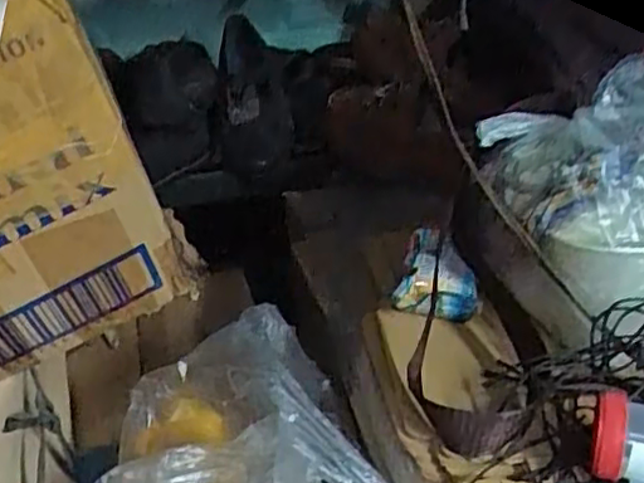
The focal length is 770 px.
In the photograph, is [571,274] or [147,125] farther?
[147,125]

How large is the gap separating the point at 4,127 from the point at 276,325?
0.22 metres

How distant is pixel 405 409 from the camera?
1.445 feet

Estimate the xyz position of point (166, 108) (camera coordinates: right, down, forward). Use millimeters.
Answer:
(-152, -130, 759)

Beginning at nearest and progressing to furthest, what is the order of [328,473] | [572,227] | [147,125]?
[328,473], [572,227], [147,125]

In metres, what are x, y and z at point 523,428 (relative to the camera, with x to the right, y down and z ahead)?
(0.110, 0.101, 0.416)

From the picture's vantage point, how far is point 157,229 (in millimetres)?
422

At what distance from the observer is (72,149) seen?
36.5 centimetres

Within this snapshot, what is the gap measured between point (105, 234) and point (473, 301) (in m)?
0.24

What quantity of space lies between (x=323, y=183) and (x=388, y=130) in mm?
108

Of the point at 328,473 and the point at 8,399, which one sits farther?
the point at 8,399

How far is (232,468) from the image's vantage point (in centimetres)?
45.5

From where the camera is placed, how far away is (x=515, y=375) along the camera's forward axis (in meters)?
0.45

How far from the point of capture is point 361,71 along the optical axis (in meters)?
0.77

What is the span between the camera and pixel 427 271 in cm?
50.8

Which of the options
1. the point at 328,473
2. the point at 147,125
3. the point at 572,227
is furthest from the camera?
the point at 147,125

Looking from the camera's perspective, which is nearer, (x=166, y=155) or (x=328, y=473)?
(x=328, y=473)

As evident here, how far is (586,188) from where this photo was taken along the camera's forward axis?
431mm

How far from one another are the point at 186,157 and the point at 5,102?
468 mm

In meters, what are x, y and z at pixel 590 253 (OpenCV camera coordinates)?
(0.154, 0.007, 0.439)

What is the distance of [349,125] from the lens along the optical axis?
30.59 inches

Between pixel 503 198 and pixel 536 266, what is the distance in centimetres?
4.8

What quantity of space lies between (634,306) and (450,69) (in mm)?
399
